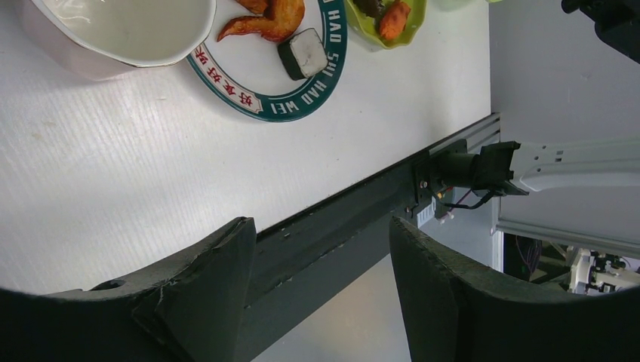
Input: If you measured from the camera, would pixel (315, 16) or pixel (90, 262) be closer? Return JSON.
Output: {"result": "pixel (90, 262)"}
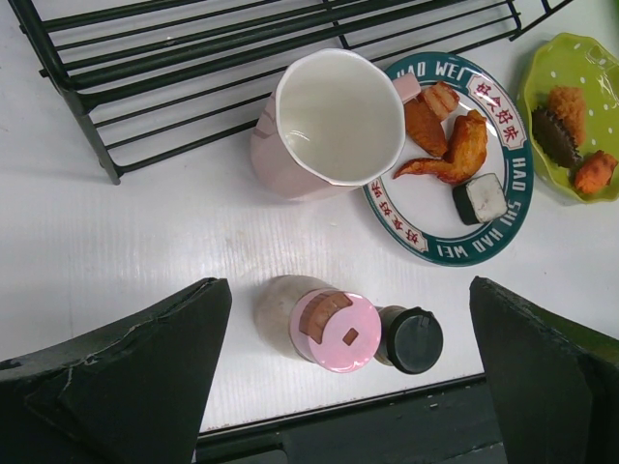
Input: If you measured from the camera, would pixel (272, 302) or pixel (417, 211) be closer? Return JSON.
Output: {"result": "pixel (272, 302)"}
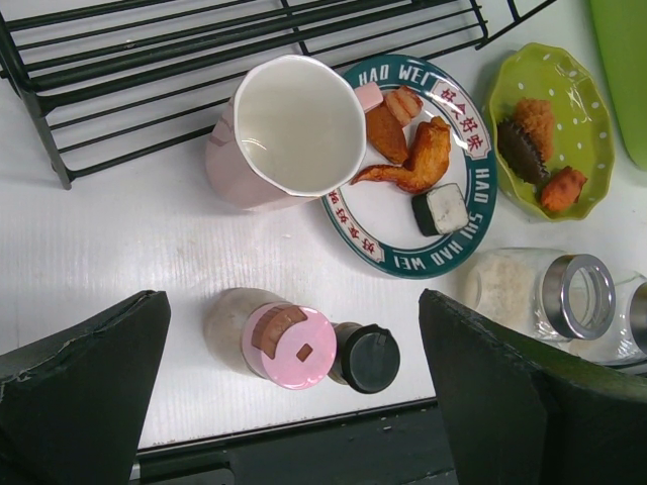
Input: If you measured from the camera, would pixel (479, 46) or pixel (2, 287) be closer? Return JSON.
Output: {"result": "pixel (2, 287)"}
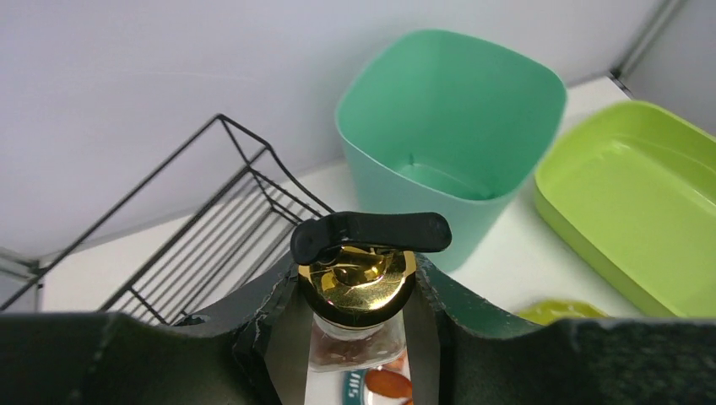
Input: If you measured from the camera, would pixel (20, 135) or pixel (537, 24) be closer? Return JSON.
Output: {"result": "pixel (20, 135)"}
